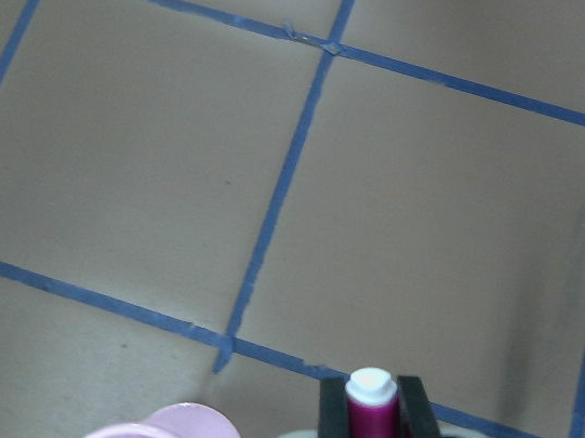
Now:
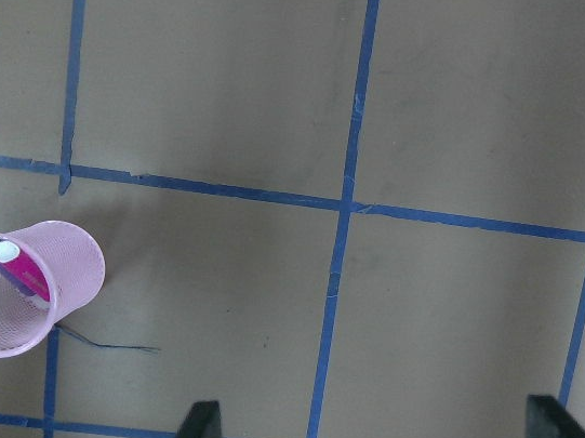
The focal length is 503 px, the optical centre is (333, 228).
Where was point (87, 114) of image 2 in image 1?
[270, 282]
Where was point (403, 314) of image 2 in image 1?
out of view
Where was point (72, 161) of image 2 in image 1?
[239, 335]
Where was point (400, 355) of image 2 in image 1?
out of view
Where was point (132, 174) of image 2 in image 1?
[306, 363]
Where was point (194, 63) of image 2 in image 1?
[405, 246]
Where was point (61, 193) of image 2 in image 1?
[214, 370]
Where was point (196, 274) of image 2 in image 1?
out of view
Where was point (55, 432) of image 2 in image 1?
out of view
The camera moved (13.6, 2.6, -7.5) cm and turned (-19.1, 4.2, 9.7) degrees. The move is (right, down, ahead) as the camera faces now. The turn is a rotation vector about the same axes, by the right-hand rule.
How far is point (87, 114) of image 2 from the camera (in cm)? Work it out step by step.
Same point in image 1: (270, 282)
Lens distortion: small
Without the rotation = (270, 282) rotated by (19.1, -4.2, -9.7) degrees = (226, 126)
Parallax in x = 226 - 87 = 139 px
Pixels from centre = 226 - 333 = -107 px
Depth = (focal length * move right - pixels from centre * move ahead) / parallax = (503 * 13.6 - (-107) * (-7.5)) / 139 = (6840.8 - 802.5) / 139 = 6038.3 / 139 = 43.4 cm
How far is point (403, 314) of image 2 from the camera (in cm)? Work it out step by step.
Same point in image 1: out of view, so can't triangulate
Estimated depth ~ 47.1 cm
